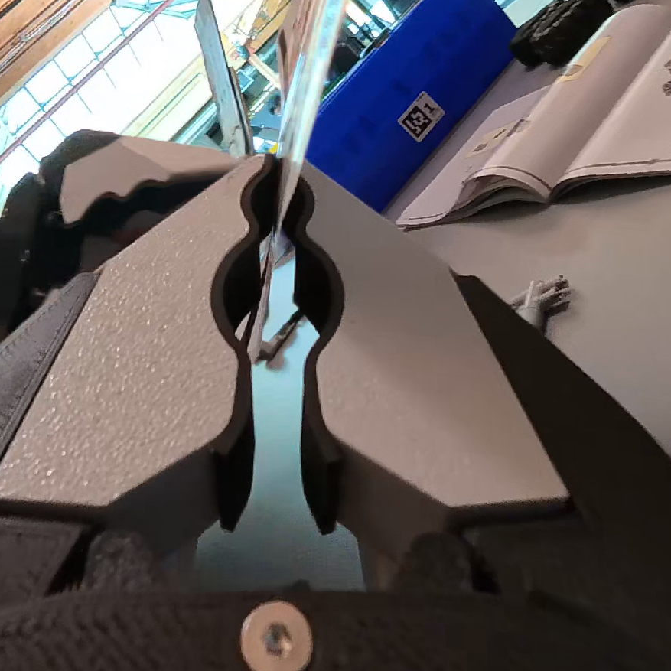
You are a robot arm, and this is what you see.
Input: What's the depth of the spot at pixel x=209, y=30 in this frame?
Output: 1.464 m
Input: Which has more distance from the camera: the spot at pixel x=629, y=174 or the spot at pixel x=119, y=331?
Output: the spot at pixel x=629, y=174
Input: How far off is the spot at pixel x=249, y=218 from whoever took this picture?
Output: 0.106 m
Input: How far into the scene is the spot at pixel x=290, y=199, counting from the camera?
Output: 0.105 m
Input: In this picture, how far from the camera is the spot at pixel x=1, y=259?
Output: 0.237 m
